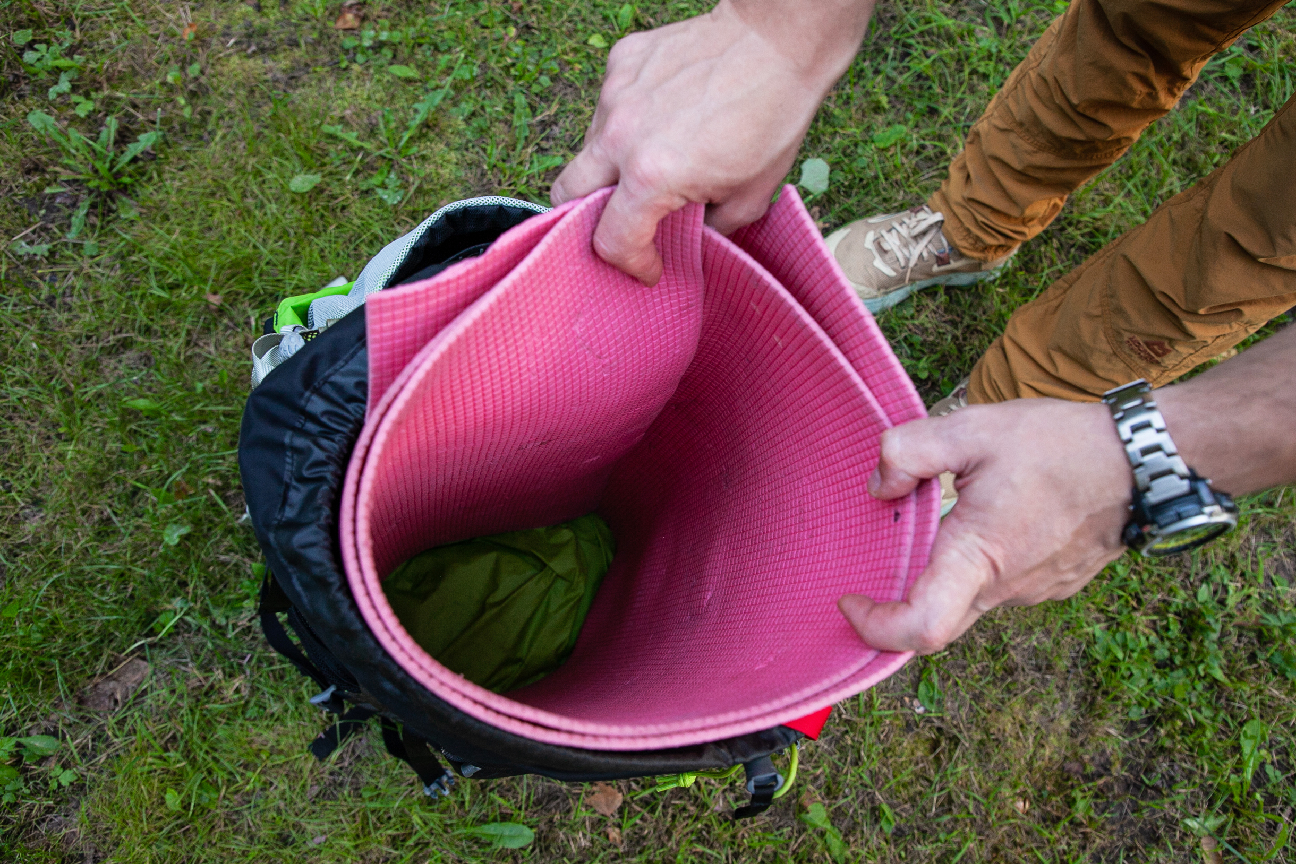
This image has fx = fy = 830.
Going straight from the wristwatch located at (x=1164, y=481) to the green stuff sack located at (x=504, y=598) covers 46.4 centimetres.
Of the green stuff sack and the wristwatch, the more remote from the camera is the green stuff sack.
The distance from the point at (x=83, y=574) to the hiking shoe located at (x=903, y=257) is 87.5 centimetres.
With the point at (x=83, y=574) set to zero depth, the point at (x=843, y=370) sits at -34.1 centimetres.
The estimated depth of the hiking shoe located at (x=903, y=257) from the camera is 87.7 centimetres.
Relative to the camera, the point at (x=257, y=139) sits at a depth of 88.2 centimetres.
